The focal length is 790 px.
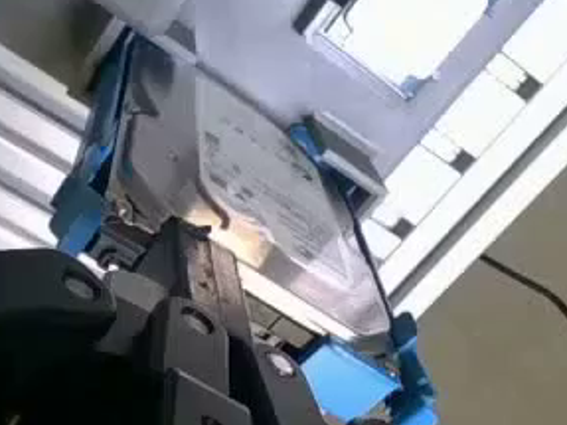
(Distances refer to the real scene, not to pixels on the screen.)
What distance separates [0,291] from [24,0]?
0.241 m

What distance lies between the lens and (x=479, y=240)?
0.387 m

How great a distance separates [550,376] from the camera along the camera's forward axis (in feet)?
4.916

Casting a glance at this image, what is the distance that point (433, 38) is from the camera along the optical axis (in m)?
0.320

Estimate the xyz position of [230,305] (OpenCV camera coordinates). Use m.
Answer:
(-0.010, 0.017, 0.143)

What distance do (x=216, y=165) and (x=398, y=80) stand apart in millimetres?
116

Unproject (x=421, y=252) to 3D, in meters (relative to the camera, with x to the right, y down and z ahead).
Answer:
(0.064, 0.020, 0.387)

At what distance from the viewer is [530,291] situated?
1401mm

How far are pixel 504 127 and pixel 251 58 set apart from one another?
11.8cm

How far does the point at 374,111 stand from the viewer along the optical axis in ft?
1.123

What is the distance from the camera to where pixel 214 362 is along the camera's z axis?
112mm

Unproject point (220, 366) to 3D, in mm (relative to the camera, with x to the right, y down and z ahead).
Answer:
(-9, 23, 113)

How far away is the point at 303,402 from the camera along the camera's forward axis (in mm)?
121

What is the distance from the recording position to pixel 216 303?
14.0 cm

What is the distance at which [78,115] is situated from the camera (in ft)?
1.095

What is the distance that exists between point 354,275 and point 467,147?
0.461 ft

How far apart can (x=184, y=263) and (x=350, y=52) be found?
190 mm

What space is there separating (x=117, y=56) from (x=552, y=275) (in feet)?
4.040
